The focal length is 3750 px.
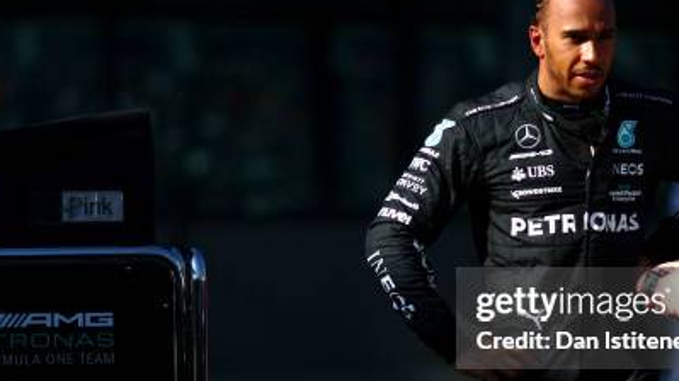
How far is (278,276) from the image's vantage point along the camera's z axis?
27.7 metres

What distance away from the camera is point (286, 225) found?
2785 cm

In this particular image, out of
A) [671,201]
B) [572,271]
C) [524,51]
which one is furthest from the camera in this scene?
[524,51]

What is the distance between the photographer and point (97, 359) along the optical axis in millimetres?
7137

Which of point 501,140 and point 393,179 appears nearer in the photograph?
point 501,140

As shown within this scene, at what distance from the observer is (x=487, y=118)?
805 cm

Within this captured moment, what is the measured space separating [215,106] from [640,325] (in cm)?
1959

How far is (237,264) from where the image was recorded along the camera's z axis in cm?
2752

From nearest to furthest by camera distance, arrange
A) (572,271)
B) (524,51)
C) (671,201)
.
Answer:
(572,271) → (671,201) → (524,51)

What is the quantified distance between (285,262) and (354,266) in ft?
1.75

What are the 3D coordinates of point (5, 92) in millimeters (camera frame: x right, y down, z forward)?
(-2389, -701, 26866)

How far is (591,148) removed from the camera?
7.94 metres

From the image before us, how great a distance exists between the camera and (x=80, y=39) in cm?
2710

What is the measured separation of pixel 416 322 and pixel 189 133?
19.6m

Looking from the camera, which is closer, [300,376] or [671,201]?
[671,201]

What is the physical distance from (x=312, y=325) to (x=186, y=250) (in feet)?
66.6

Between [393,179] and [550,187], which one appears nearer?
[550,187]

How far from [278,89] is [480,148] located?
19.9 meters

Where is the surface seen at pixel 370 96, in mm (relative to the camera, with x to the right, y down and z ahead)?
(230, -708, 28115)

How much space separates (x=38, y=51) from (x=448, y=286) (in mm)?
3775

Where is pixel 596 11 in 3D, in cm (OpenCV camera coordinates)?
(53, -37, 780)

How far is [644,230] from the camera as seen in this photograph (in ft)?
26.3

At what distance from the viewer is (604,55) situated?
7.84 meters
